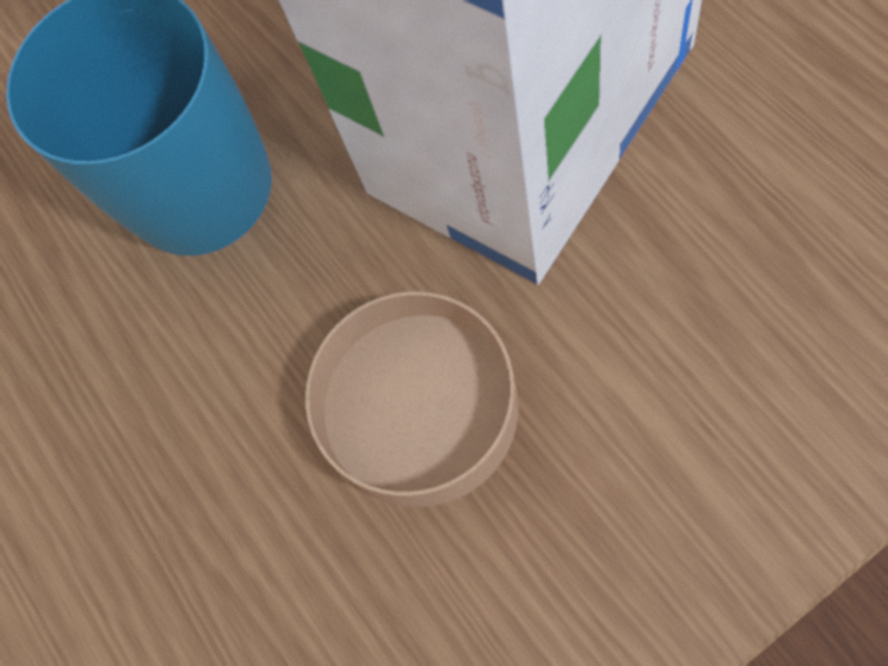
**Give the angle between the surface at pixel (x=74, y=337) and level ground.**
0°

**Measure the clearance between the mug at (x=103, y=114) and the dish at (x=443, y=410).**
72 mm

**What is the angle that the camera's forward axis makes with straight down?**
21°

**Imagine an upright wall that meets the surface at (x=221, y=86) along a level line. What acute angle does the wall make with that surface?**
0°

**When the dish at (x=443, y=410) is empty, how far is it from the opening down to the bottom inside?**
23 mm

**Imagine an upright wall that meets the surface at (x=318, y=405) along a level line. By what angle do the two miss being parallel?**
1°

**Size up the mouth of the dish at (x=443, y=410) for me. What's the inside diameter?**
76 mm

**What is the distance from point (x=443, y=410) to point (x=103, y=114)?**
194 mm

